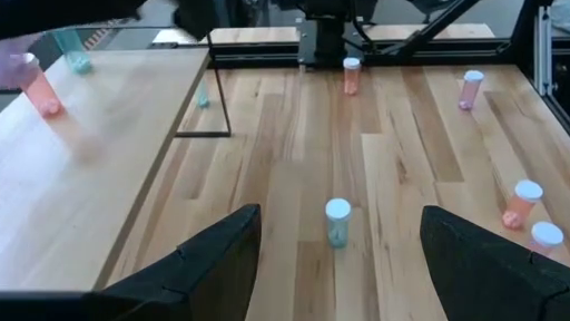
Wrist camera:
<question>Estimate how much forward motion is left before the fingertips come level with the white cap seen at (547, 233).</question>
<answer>20.7 centimeters</answer>
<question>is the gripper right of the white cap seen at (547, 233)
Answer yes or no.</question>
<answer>no</answer>
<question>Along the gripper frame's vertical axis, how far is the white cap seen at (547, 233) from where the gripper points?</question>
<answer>down: 13.0 centimeters</answer>
